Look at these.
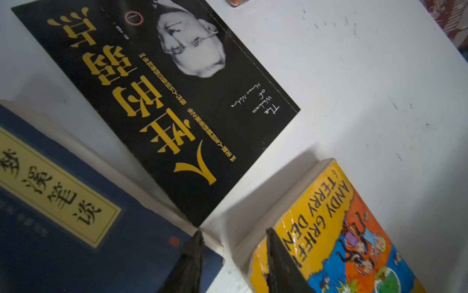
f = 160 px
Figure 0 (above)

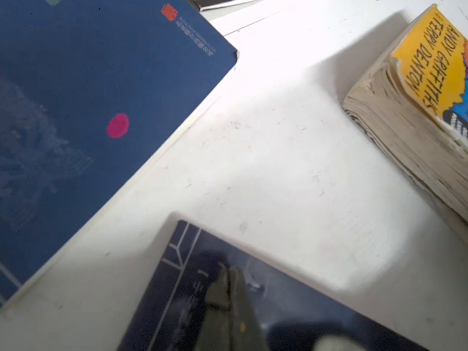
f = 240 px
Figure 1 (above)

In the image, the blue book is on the left.
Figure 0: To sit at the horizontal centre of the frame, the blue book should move right.
